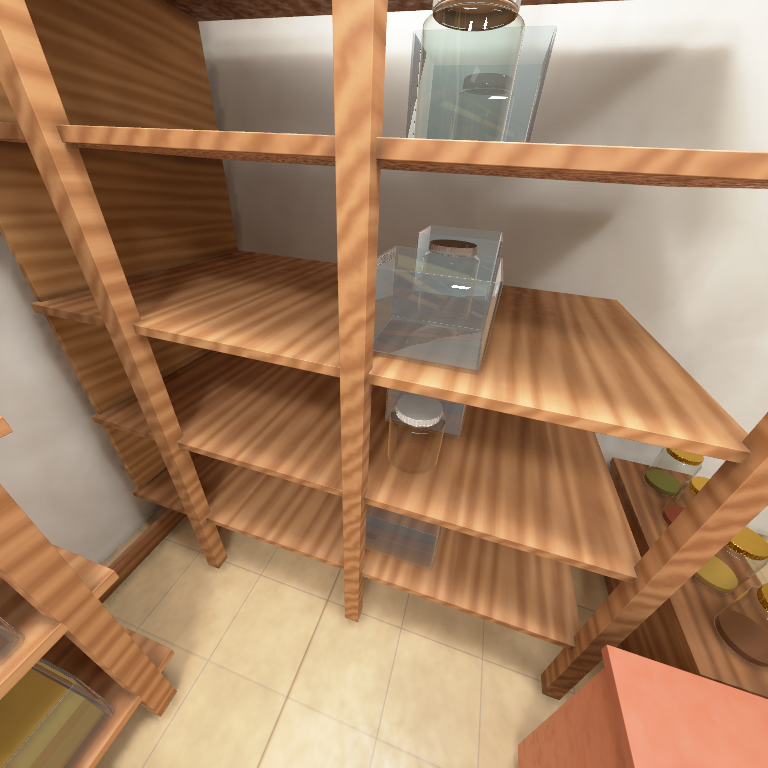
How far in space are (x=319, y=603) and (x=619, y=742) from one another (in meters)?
1.152

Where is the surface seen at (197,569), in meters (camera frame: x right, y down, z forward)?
(-0.878, 0.873, 1.537)

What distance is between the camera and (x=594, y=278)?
1476 millimetres

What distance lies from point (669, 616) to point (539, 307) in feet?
3.824

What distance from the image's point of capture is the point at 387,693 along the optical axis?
1.206 meters

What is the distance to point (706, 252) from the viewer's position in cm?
131.8

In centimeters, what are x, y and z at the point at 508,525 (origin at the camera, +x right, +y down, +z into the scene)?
(35.9, 40.7, 94.1)

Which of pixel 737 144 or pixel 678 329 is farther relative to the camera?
pixel 678 329

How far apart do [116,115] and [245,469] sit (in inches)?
56.64

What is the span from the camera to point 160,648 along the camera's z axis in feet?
3.627

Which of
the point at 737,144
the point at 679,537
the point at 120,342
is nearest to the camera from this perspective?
the point at 679,537

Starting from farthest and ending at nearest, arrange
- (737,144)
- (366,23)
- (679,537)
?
(737,144) → (679,537) → (366,23)

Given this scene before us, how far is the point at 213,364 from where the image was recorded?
5.269 feet

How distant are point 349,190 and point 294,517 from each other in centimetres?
128.4

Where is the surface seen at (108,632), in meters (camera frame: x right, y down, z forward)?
(-0.722, 0.652, 0.857)

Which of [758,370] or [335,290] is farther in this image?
[758,370]

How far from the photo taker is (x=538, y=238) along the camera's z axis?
146.2 cm

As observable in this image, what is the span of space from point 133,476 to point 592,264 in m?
2.236

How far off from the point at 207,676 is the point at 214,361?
1286 millimetres

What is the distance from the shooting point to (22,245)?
0.944 m

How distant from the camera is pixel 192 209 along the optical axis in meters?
1.450

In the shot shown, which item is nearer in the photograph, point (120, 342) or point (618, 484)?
point (120, 342)

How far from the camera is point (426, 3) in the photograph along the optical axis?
1.070 metres
